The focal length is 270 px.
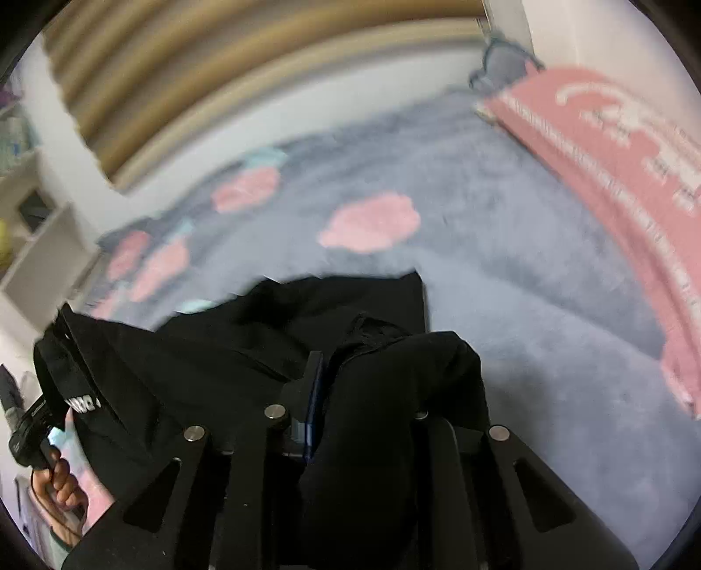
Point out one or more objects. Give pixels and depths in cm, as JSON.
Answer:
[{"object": "garment", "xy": [272, 332], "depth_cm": 25.4}]

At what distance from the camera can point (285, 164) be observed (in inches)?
25.66

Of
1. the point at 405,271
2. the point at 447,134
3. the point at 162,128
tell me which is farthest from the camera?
the point at 162,128

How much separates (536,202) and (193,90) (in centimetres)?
87.7

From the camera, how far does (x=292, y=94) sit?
0.609 meters

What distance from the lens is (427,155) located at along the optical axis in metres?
0.469

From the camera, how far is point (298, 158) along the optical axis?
64.4cm

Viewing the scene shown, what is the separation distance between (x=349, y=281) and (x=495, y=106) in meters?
0.504

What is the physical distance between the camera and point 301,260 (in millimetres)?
403

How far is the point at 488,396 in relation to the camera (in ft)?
0.655

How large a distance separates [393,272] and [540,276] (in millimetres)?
181

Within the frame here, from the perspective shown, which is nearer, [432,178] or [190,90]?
[432,178]

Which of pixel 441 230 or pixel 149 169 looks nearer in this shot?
pixel 441 230

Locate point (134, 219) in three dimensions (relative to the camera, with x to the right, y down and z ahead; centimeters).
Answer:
(-91.0, -30.7, 83.8)

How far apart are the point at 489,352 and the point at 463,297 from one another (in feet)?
0.234

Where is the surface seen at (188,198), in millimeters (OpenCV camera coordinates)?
(-556, -322, 770)

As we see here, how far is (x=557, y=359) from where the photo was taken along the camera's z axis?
0.620 ft

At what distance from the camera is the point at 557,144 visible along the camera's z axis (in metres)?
0.287
